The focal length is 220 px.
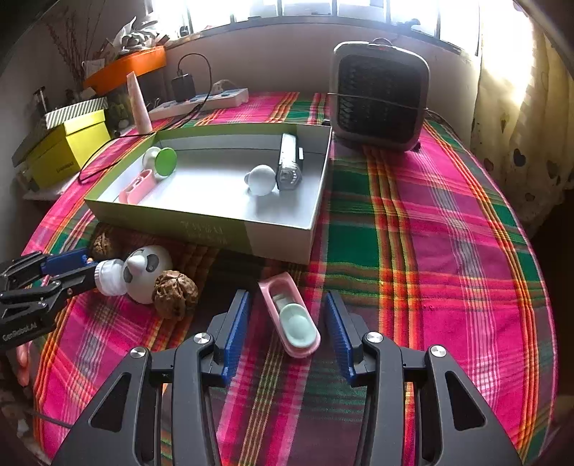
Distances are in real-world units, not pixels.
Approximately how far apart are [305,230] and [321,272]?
3.6 centimetres

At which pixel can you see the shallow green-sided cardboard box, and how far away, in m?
(280,247), 0.135 m

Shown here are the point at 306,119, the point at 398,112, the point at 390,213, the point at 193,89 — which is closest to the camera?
the point at 390,213

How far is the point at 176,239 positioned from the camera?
0.524 ft

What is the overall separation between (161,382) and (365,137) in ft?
0.932

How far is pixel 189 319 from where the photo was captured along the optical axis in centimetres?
12.3

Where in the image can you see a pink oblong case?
[291, 319]

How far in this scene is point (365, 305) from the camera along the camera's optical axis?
12.3 cm

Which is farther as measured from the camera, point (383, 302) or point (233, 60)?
point (233, 60)

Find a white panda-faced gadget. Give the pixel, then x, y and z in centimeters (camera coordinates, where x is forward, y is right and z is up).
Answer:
[144, 272], at (12.3, -9.3, -2.1)

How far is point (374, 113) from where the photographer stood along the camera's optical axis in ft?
0.670

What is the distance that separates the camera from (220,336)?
0.260ft

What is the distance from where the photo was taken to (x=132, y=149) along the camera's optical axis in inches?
12.34

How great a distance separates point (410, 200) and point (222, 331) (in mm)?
189

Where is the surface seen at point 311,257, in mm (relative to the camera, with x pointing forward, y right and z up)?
(148, 18, -11)

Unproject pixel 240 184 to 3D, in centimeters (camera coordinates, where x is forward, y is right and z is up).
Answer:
(20.1, -4.2, 5.3)

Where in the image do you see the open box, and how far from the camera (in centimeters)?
[230,233], 13.5 centimeters

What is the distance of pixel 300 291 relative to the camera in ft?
0.434

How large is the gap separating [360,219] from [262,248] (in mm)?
82

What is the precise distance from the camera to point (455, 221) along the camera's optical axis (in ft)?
0.530

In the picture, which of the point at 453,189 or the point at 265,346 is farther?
the point at 453,189
